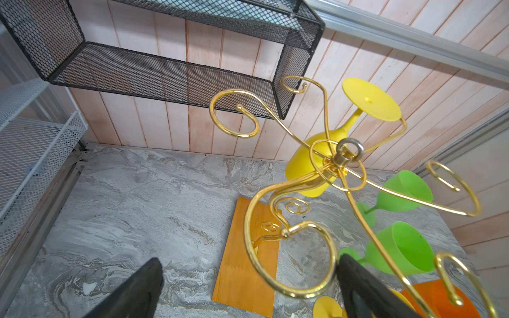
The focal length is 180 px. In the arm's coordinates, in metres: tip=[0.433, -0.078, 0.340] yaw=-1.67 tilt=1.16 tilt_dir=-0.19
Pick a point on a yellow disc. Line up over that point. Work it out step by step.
Yellow disc: at (370, 98)
Where the gripper would land: (212, 302)
Error right in the picture ≈ 0.128 m
Error up in the picture ≈ 0.151 m
Picture right, in the arm's axes = (cos(yaw), sin(yaw)) = (cos(-1.67), sin(-1.67)) = (-0.099, -0.995)
Picture up, in the arm's axes = (-sin(yaw), cos(yaw)) = (0.995, -0.099)
Move = error right × picture right + error up × picture up = 0.128 × (-0.099, -0.995) + 0.151 × (0.995, -0.099) = (0.138, -0.142) m
New position = tip + move = (0.433, -0.078) + (0.138, -0.142) = (0.571, -0.220) m
Distance to move = √(0.138² + (-0.142)²) = 0.198 m
Lined up already (within 0.02 m)? 0.198 ≥ 0.02, so no
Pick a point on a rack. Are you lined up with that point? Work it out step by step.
Rack: at (71, 62)
Where the gripper would land: (212, 302)
Error right in the picture ≈ -0.245 m
Error up in the picture ≈ 0.242 m
Picture right, in the arm's axes = (cos(yaw), sin(yaw)) = (cos(-1.67), sin(-1.67)) = (-0.099, -0.995)
Picture up, in the arm's axes = (-sin(yaw), cos(yaw)) = (0.995, -0.099)
Move = error right × picture right + error up × picture up = -0.245 × (-0.099, -0.995) + 0.242 × (0.995, -0.099) = (0.265, 0.220) m
New position = tip + move = (0.433, -0.078) + (0.265, 0.220) = (0.698, 0.142) m
Distance to move = √(0.265² + 0.220²) = 0.344 m
Lined up (within 0.02 m)? 0.344 ≥ 0.02, so no
